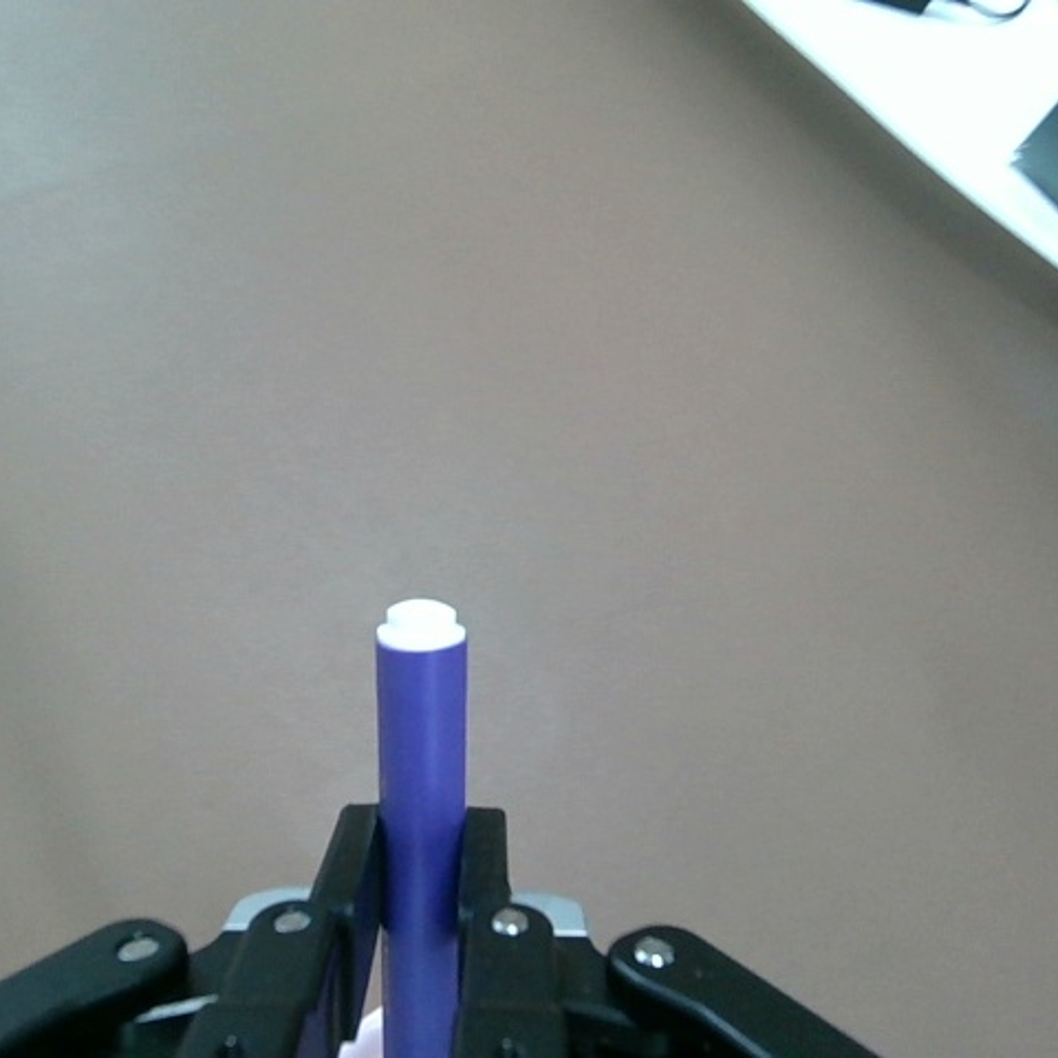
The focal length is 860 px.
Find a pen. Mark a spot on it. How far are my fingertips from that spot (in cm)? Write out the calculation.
Where the fingertips would meet: pixel (420, 861), depth ≈ 16.4 cm
Pen: pixel (422, 794), depth ≈ 14.6 cm
Ahead = object depth − fingertip depth = 14.6 − 16.4 = -1.8 cm
Right of the fingertips ≈ 0.1 cm
Down from the fingertips ≈ -1.8 cm
Total distance = √(ahead² + right² + down²) = √((-1.8)² + 0.1² + (-1.8)²) = 2.5 cm
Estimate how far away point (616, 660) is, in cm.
36.6
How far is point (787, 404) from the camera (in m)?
0.446
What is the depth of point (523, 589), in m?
0.374
